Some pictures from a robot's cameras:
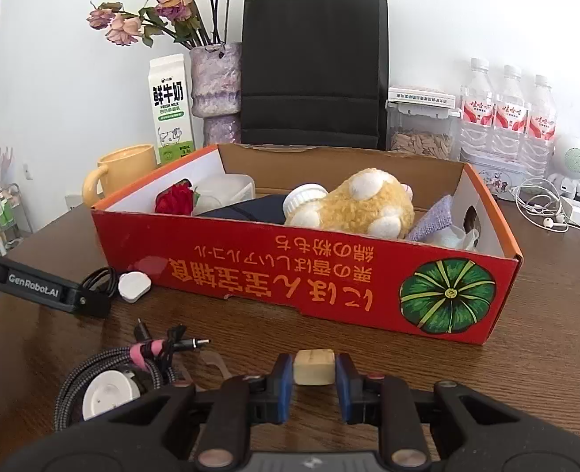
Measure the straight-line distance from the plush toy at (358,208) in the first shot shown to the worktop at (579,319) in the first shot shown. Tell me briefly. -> About 22.1 cm, straight-line.
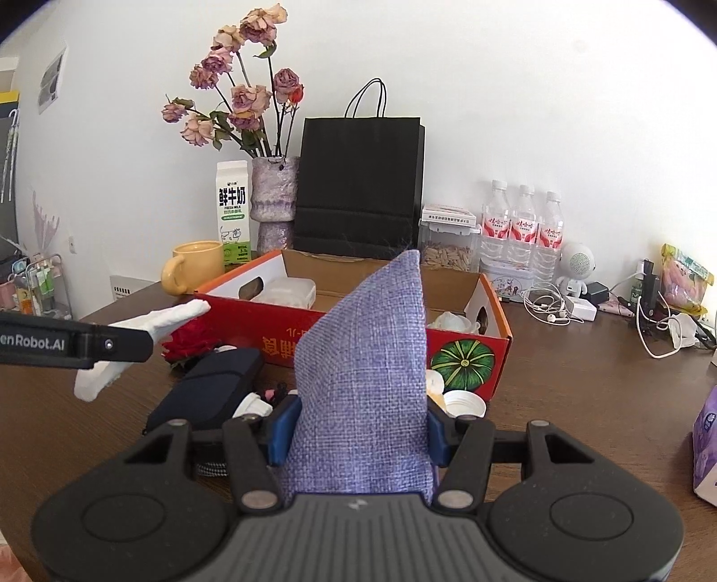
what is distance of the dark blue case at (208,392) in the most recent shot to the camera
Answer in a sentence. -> That's 22.0 cm.
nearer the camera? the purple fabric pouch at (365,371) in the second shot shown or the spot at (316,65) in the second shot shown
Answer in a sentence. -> The closer one is the purple fabric pouch at (365,371) in the second shot shown.
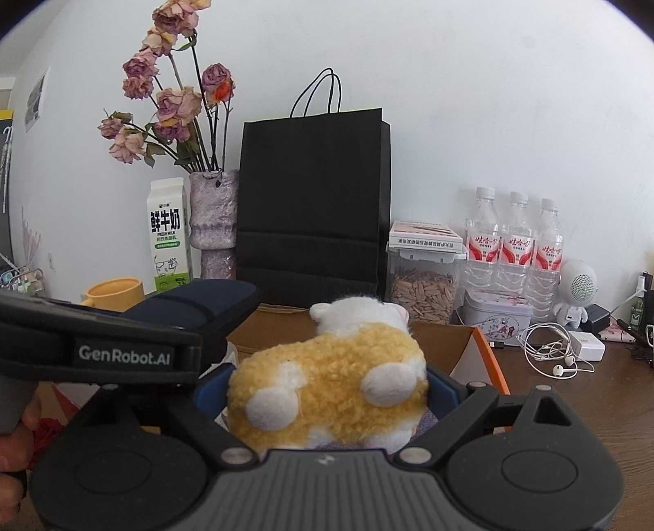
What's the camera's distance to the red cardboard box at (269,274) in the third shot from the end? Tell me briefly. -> 21.5 cm, roughly.
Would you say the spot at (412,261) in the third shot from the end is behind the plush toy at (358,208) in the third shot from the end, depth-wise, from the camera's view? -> No
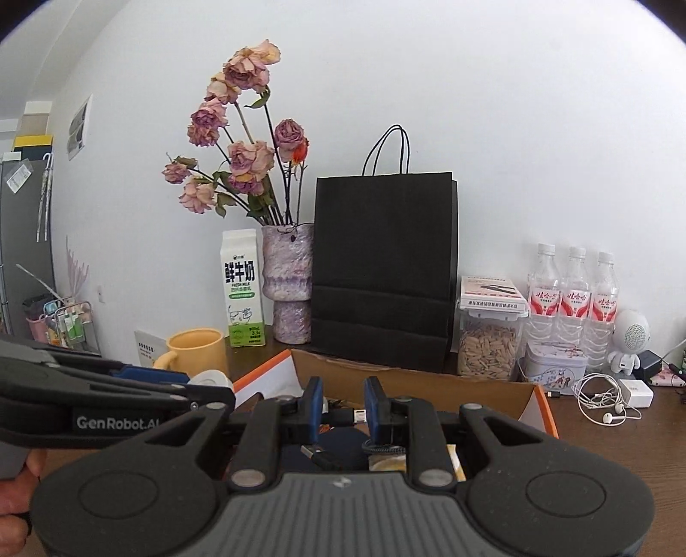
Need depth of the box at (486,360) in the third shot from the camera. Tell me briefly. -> Depth: 22.7 cm.
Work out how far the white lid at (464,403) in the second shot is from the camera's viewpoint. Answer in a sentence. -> It's roughly 27.7 cm from the lens.
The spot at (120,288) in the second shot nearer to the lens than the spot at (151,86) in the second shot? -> No
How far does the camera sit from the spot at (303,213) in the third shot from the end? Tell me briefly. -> About 67.2 cm.
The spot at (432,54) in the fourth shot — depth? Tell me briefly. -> 47.0 cm from the camera.
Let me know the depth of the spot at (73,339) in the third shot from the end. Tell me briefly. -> Maybe 9.1 cm.
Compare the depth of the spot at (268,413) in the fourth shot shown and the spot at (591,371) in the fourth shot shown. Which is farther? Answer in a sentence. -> It's the spot at (591,371) in the fourth shot shown.
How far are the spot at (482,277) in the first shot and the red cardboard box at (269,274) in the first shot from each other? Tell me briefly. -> Roughly 13.2 cm.
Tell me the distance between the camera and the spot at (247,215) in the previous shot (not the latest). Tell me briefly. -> 49.8 cm or so.
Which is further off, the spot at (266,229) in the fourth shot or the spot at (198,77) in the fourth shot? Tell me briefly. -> Probably the spot at (198,77) in the fourth shot.
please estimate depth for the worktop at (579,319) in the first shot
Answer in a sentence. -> The depth is 19.6 cm.
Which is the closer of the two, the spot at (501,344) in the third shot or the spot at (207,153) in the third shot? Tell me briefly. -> The spot at (501,344) in the third shot, I think.
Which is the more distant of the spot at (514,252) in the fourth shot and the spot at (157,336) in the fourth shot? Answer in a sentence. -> The spot at (157,336) in the fourth shot is more distant.
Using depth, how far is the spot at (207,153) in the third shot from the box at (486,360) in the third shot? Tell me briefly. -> approx 59.4 cm
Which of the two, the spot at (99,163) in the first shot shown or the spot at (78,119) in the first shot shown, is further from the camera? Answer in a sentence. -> The spot at (78,119) in the first shot shown is further away.
